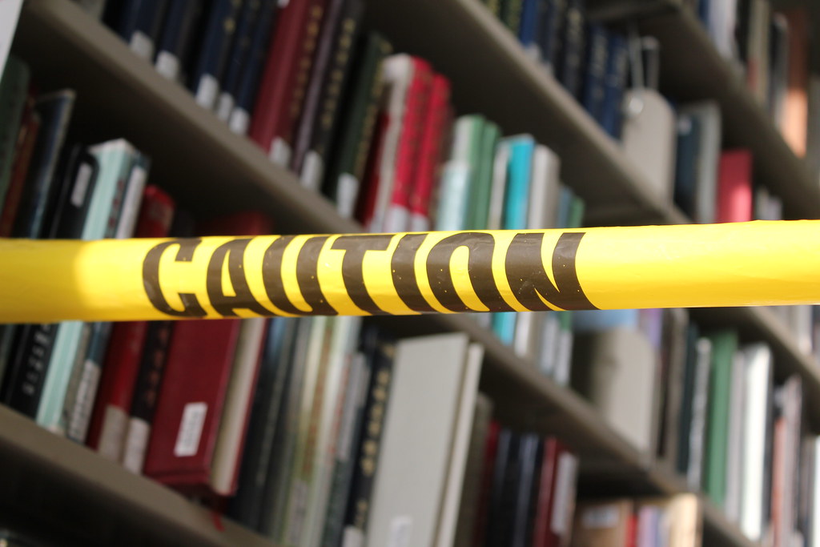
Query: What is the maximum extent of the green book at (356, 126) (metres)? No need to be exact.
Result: 0.2 metres
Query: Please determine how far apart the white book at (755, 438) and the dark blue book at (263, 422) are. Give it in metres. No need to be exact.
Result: 1.0 metres
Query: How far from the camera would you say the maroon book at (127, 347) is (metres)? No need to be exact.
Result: 1.6 metres
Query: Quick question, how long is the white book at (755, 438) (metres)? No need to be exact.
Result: 0.3 metres
